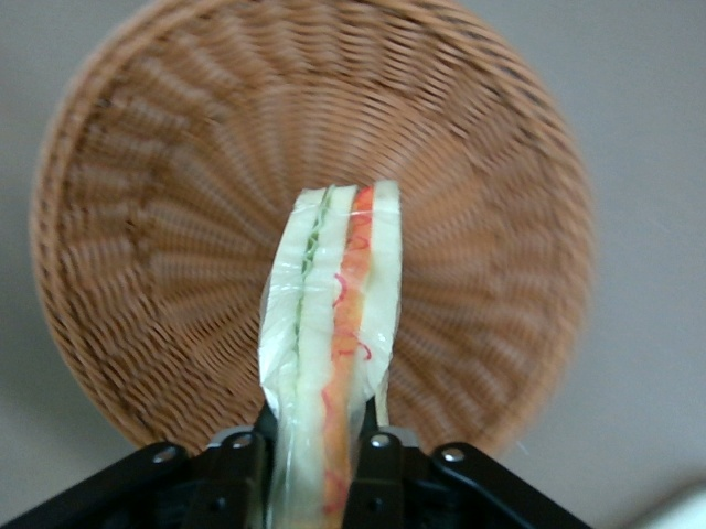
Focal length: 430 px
> Quick one: the wrapped sandwich at (331, 353) or point (389, 64), which is farther out from the camera?
Point (389, 64)
> How far into the scene is point (139, 295), counting from the camera?
26.9 cm
> From where this photo was taken, how far away is point (681, 30)?
23.5 cm
> Given point (154, 406) and point (562, 311), return the one farther from the camera.
Point (154, 406)
> How far back from the lens is point (306, 507)?
11.5 cm
> What's the distance from my viewpoint to point (480, 152)?
23.5 cm
